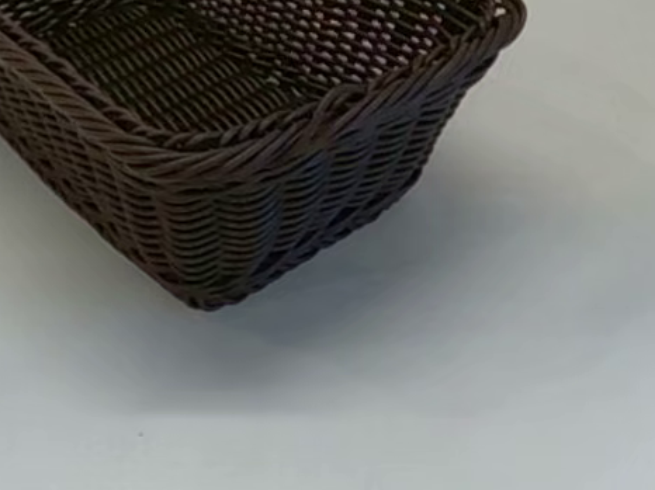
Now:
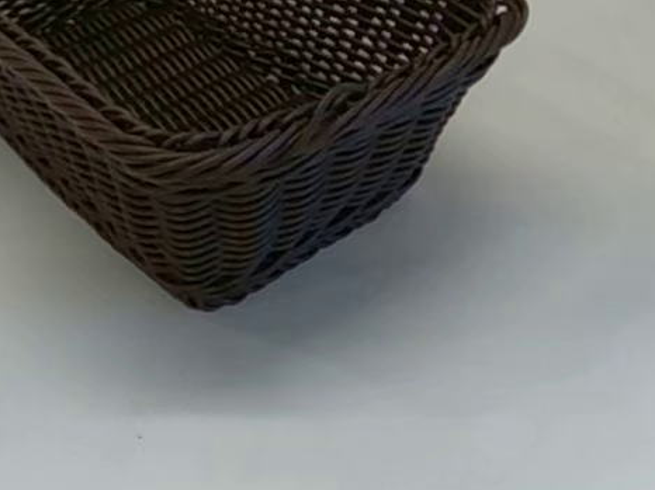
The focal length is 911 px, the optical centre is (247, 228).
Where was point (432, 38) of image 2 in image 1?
[431, 40]
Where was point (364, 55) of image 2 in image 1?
[364, 57]
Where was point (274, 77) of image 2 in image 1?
[275, 79]
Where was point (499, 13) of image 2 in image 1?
[498, 15]
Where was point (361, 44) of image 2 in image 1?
[361, 46]
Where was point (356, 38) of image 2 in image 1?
[356, 41]
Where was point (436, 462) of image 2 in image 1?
[435, 460]
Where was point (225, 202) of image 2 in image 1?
[226, 202]
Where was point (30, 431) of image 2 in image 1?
[32, 429]
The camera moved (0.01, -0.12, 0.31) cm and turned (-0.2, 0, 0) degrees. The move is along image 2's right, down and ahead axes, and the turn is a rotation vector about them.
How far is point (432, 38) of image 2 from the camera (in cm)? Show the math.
Same point in image 1: (431, 40)
Lens distortion: small
With the camera's turn undone = (431, 40) rotated by (0.2, 0, 0) degrees = (431, 37)
Parallax in x = 431 - 432 = -1 px, too small to triangulate
Depth by eye: about 41.2 cm
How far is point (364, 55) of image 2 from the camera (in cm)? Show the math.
Same point in image 1: (364, 57)
Lens distortion: small
With the camera's turn undone = (364, 57) rotated by (0.2, 0, 0) degrees = (364, 54)
Parallax in y = 54 - 55 = -1 px, too small to triangulate
Depth by eye: about 44.7 cm
